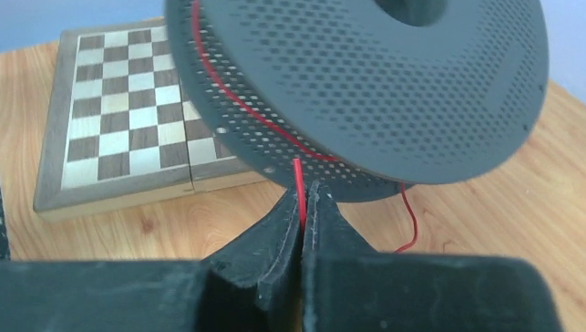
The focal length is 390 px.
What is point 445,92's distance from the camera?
0.544ft

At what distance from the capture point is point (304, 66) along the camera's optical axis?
0.141 meters

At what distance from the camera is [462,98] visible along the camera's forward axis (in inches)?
6.69

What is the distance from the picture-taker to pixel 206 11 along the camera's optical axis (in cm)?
13.3

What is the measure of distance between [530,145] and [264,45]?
1.522 feet

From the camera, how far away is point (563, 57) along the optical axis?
53.2 cm

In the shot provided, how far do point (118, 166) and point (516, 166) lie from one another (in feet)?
1.481

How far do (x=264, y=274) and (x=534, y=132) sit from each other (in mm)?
536

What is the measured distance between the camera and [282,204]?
11.9cm

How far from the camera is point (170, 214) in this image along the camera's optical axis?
406 millimetres

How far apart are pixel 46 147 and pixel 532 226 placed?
0.522 meters

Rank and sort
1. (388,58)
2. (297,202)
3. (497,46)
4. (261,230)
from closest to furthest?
(261,230) → (297,202) → (388,58) → (497,46)

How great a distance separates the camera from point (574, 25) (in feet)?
1.646

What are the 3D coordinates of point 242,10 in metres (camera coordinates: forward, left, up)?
(0.137, 0.018, 0.055)

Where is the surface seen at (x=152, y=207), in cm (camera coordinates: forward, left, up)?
(41.0, 14.1, -4.2)

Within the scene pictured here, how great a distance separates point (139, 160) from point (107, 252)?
92 millimetres

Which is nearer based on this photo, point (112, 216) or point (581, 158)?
point (112, 216)

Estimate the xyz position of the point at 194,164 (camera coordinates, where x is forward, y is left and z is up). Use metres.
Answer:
(0.412, 0.100, 0.002)

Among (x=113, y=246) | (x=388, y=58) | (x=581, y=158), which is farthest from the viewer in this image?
(x=581, y=158)

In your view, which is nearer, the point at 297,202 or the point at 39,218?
the point at 297,202

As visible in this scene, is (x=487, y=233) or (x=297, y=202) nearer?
(x=297, y=202)

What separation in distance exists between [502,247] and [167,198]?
1.149 feet

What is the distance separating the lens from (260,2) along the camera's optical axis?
0.459 feet
